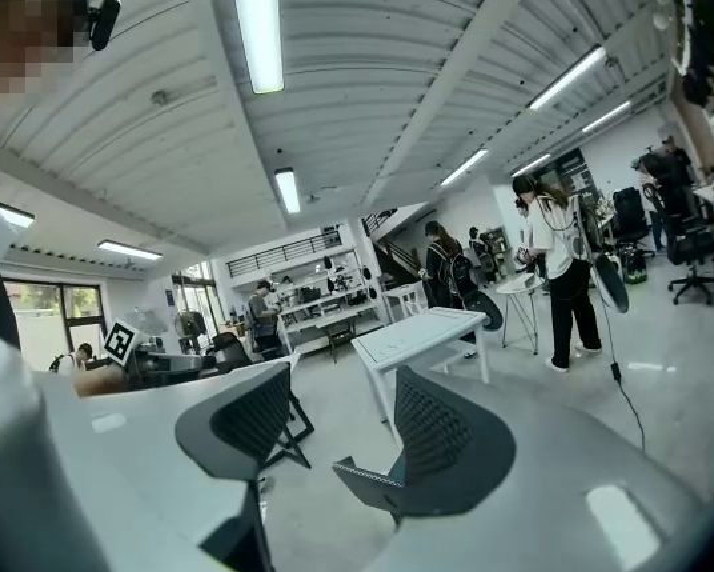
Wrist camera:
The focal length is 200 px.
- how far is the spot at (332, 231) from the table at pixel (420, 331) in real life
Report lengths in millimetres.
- Around 4301 millimetres.
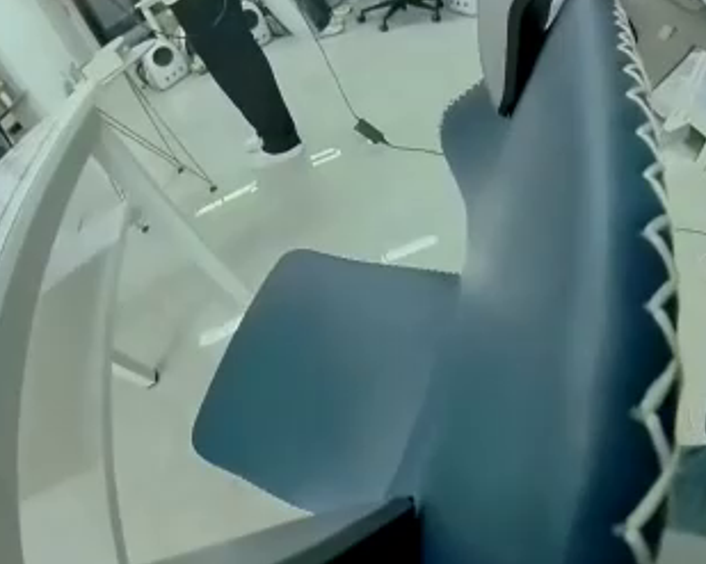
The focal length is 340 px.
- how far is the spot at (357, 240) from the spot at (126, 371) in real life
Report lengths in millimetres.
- Around 870 millimetres.
